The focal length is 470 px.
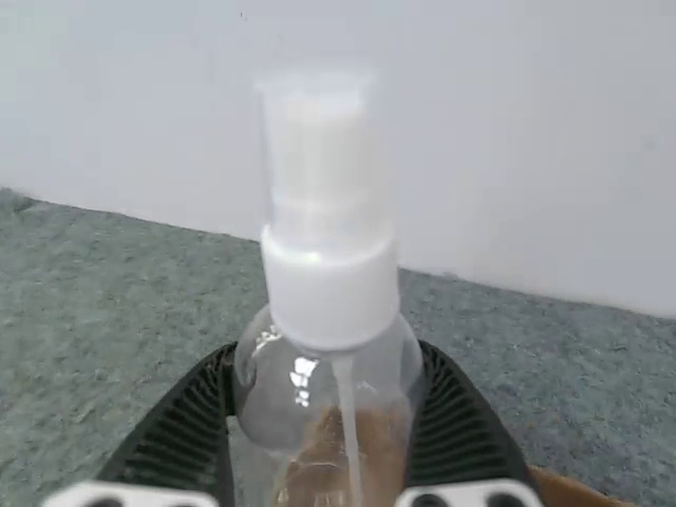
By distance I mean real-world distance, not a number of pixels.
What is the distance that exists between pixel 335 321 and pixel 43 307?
1.096 feet

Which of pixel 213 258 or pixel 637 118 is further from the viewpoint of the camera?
pixel 213 258

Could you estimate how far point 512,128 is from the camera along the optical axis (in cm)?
31.3

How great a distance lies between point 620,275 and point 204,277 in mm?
321

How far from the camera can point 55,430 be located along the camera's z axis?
0.274 m

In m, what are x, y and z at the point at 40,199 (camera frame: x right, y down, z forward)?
(-0.293, -0.053, 0.456)

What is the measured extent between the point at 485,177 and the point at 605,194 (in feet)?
0.262

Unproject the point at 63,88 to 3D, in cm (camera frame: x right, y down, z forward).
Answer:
(-22.4, -13.1, 37.7)

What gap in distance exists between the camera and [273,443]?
106mm

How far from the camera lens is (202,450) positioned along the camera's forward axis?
84mm

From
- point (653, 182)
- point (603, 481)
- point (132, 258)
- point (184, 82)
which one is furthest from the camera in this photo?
point (132, 258)

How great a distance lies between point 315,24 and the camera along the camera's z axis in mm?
303

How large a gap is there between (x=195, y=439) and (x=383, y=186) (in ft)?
0.952

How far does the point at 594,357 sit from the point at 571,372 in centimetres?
2.5

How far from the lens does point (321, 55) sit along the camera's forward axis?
1.028 ft

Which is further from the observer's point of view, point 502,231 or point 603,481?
point 502,231

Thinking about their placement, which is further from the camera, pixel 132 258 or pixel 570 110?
pixel 132 258

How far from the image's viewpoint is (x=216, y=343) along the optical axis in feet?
1.083

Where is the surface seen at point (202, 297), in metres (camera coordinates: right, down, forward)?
(-0.111, 0.033, 0.365)

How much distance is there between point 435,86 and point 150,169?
24.8cm

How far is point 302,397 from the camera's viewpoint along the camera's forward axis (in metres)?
0.102

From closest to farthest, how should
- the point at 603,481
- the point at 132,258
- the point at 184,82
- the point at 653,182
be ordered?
the point at 603,481
the point at 653,182
the point at 184,82
the point at 132,258

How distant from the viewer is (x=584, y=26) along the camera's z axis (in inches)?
10.56
